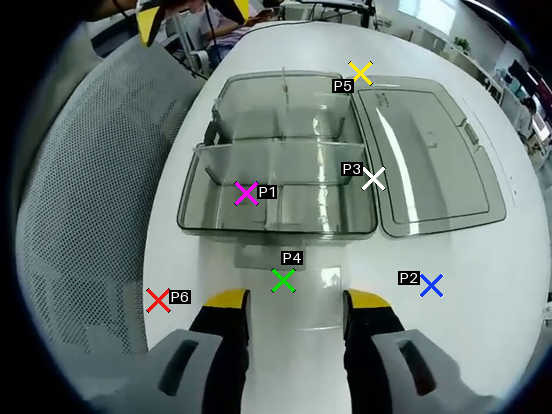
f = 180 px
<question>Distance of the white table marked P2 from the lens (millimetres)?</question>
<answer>Estimated at 118 mm.</answer>
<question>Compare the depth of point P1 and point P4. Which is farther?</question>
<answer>That would be point P1.</answer>
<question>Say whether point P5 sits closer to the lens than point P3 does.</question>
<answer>No.</answer>
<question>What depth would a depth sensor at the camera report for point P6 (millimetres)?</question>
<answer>The depth is 119 mm.</answer>
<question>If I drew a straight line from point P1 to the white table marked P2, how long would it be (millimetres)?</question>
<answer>~189 mm</answer>
